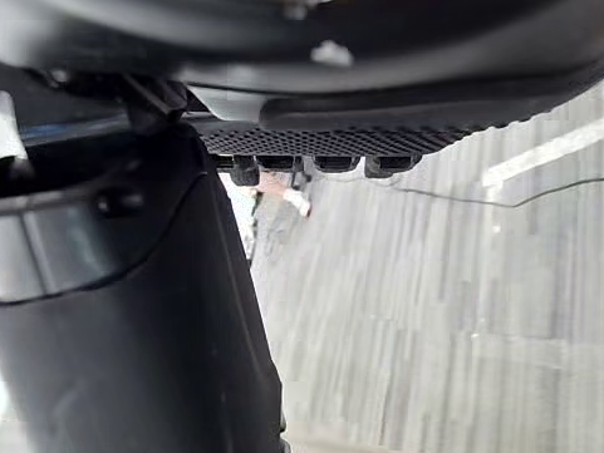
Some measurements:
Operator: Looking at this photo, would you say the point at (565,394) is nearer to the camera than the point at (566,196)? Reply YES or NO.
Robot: YES
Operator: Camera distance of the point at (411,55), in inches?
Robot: 2.0
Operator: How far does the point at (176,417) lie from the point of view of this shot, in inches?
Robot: 2.1
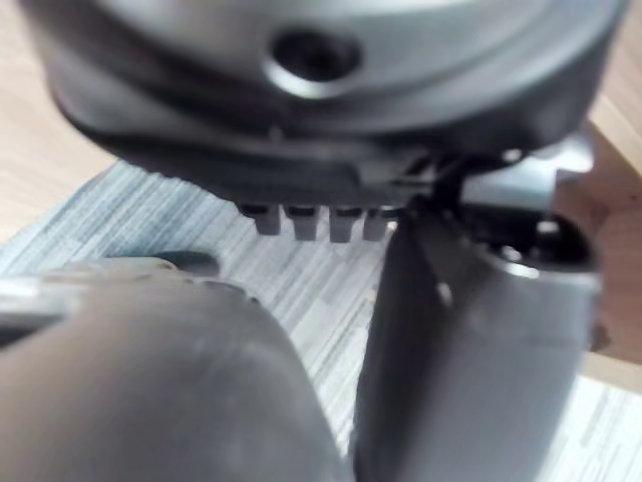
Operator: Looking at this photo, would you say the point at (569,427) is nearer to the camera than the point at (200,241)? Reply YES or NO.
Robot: NO
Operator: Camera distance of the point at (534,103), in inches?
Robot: 1.7
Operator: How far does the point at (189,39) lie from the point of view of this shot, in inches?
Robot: 1.5
